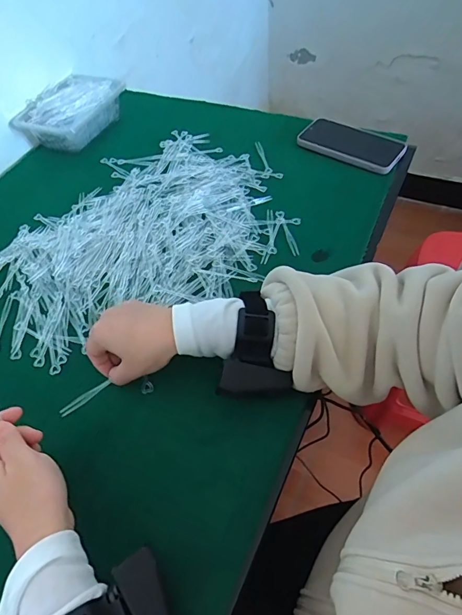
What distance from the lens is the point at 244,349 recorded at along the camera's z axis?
0.394 m

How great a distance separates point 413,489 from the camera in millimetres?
279

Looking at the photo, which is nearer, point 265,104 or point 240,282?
point 240,282

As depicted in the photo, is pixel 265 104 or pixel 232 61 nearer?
pixel 232 61

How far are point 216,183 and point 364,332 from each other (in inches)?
13.66

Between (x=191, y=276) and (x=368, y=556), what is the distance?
344 millimetres

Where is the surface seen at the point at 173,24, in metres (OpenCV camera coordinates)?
(-0.147, -0.721, 1.044)

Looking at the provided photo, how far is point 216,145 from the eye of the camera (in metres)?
0.678

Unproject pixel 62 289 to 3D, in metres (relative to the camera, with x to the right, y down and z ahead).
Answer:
(-0.213, -0.023, 0.520)

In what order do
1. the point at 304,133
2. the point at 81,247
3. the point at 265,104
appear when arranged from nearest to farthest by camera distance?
1. the point at 81,247
2. the point at 304,133
3. the point at 265,104

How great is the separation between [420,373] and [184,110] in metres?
0.600

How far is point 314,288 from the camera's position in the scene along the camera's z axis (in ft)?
1.295

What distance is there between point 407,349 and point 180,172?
17.16 inches

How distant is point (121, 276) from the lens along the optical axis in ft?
1.726

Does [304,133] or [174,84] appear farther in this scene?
[174,84]

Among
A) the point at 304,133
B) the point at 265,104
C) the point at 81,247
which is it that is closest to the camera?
the point at 81,247

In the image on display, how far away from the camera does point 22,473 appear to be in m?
0.311

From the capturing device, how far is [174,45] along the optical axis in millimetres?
1067

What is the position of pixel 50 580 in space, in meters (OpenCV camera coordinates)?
(-0.123, 0.187, 0.281)

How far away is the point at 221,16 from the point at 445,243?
90.6 centimetres

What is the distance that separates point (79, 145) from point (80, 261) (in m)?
0.265

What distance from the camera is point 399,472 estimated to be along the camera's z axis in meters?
0.308

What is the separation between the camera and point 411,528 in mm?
268
